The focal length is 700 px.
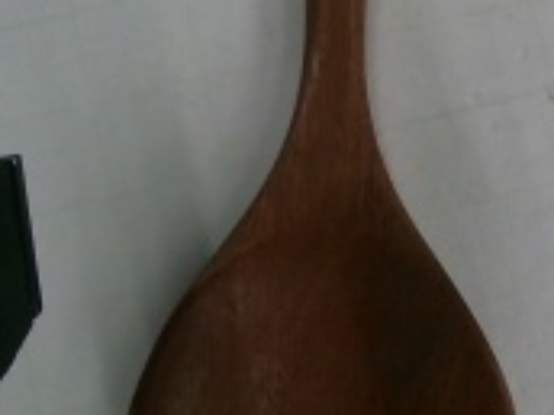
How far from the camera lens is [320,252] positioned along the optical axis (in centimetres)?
13.1

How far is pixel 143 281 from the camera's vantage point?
13.7 cm

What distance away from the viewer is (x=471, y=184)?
0.14 metres

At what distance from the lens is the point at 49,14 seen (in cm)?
13.9

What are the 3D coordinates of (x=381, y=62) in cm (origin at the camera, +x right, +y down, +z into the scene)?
(2.2, -3.0, 14.3)

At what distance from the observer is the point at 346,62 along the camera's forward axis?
129 mm

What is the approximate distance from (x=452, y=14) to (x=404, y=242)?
51 mm

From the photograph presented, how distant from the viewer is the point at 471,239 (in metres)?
0.14

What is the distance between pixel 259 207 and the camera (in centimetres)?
12.9

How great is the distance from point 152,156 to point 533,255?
7.9 cm

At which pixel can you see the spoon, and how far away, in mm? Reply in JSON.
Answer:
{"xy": [333, 297], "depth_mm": 132}

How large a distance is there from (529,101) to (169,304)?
0.275ft

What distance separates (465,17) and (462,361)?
0.229ft

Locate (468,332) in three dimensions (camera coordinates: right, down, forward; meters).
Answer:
(0.035, 0.023, 0.130)

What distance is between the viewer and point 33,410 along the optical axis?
0.444 feet
